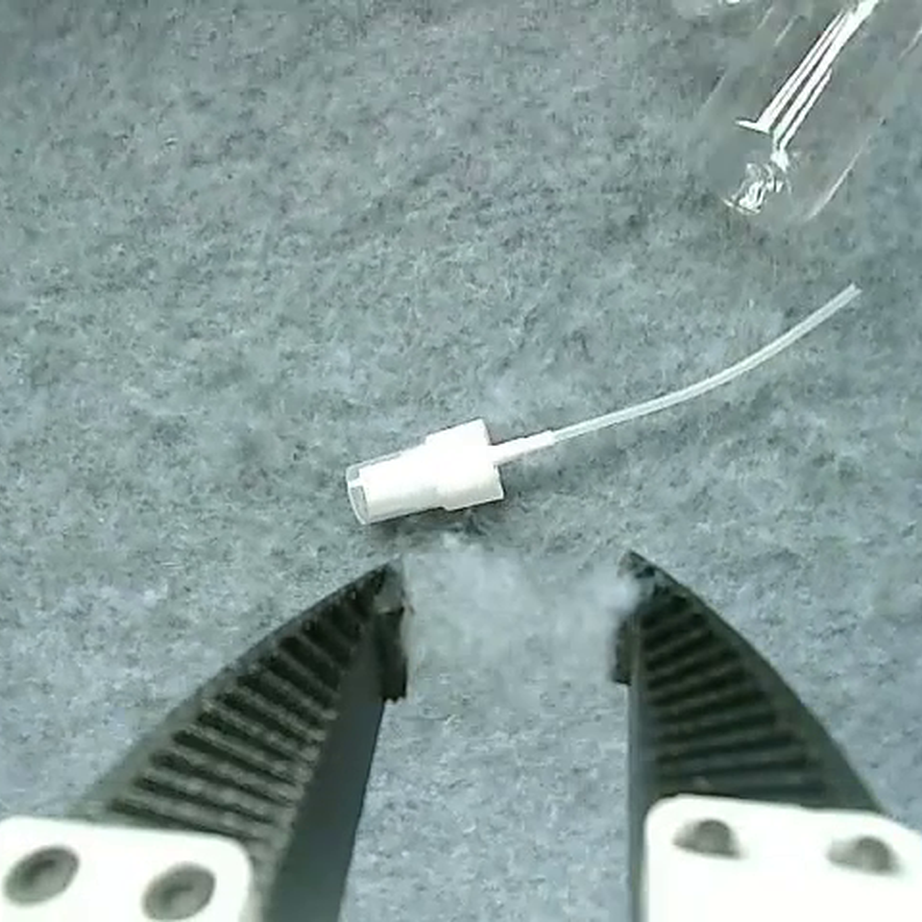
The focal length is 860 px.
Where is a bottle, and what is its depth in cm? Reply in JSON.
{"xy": [788, 120], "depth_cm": 26.1}
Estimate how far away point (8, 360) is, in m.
0.27
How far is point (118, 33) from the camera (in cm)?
28.0
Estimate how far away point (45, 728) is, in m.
0.26
